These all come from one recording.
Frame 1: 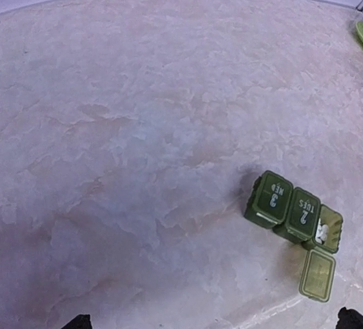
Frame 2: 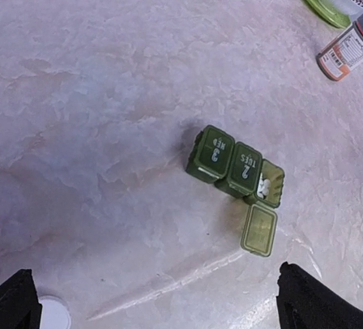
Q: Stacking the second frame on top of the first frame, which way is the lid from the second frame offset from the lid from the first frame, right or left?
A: left
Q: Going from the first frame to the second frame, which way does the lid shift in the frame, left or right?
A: left
